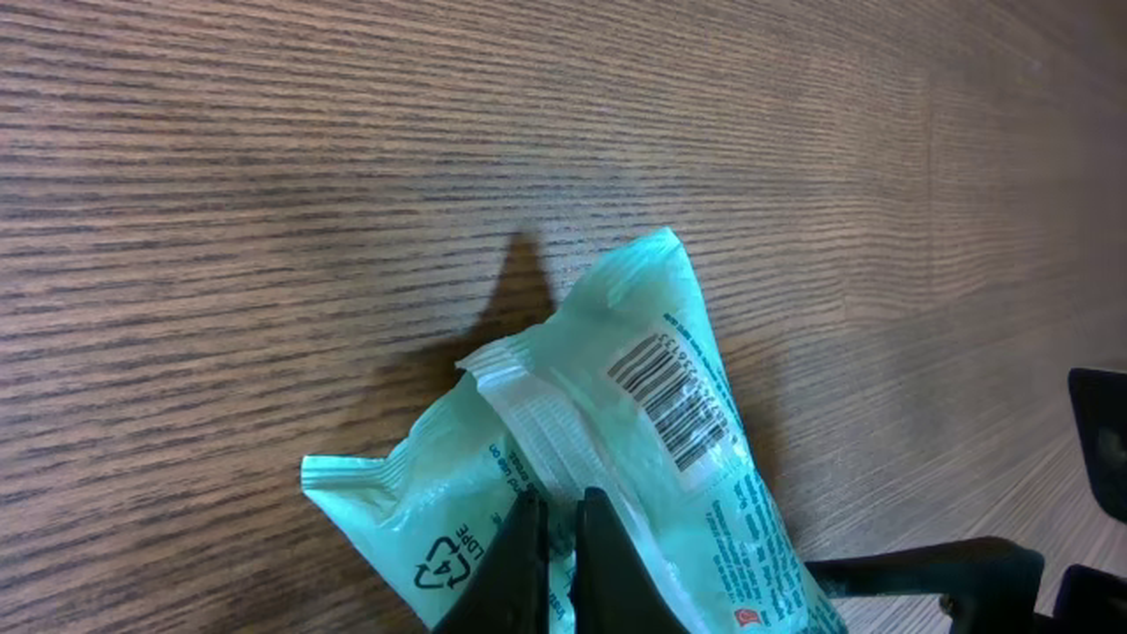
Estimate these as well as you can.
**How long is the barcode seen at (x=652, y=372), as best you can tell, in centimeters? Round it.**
2 cm.

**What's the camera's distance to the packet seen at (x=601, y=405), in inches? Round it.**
4 in.

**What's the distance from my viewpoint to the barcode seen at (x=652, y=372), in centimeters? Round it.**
10 cm.

